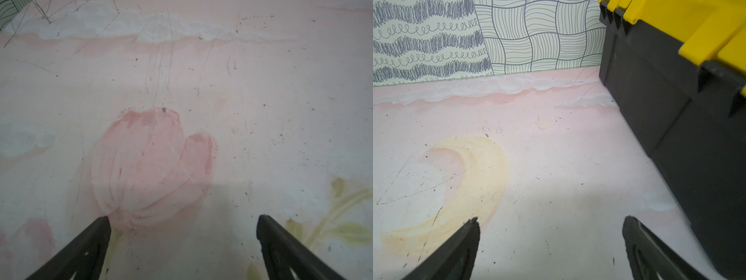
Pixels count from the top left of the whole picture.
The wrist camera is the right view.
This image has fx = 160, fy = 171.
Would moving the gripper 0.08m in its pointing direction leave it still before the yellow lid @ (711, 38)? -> No.
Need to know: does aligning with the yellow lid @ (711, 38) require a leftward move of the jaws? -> No.
